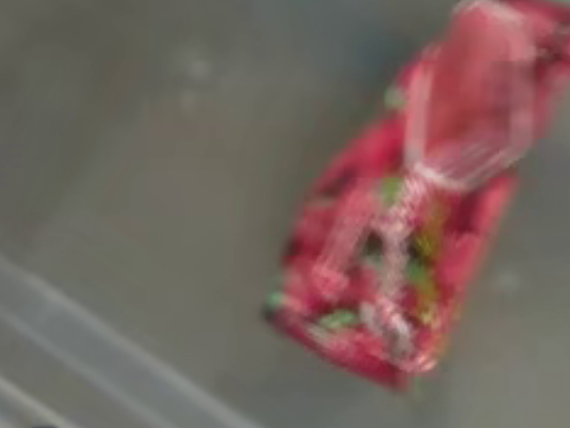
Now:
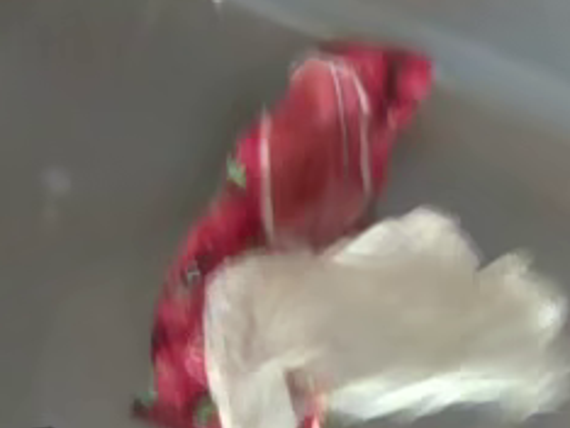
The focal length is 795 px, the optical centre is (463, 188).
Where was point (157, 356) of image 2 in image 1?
[288, 265]
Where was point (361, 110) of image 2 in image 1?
[524, 62]
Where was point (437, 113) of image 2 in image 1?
out of view
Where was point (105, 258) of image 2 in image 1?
[231, 154]
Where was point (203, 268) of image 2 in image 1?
[344, 187]
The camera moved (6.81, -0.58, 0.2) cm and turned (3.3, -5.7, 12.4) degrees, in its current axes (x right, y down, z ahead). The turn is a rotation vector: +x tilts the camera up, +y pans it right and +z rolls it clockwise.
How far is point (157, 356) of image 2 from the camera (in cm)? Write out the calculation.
In image 1: (288, 265)
Lens distortion: small
With the camera's turn undone = (288, 265) rotated by (-3.3, 5.7, -12.4) degrees = (393, 337)
Parallax in x = 393 - 157 = 236 px
Pixels from centre = 393 - 463 = -70 px
Depth = (focal length * move right - pixels from centre * move ahead) / parallax = (795 * 6.81 - (-70) * 0.2) / 236 = (5413.95 - (-14)) / 236 = 5427.95 / 236 = 23.0 cm
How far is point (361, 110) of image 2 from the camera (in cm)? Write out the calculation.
In image 1: (524, 62)
Lens distortion: small
With the camera's turn undone = (524, 62) rotated by (-3.3, 5.7, -12.4) degrees = (579, 88)
Parallax in x = 579 - 361 = 218 px
Pixels from centre = 579 - 463 = 116 px
Depth = (focal length * move right - pixels from centre * move ahead) / parallax = (795 * 6.81 - 116 * 0.2) / 218 = (5413.95 - 23.2) / 218 = 5390.75 / 218 = 24.7 cm
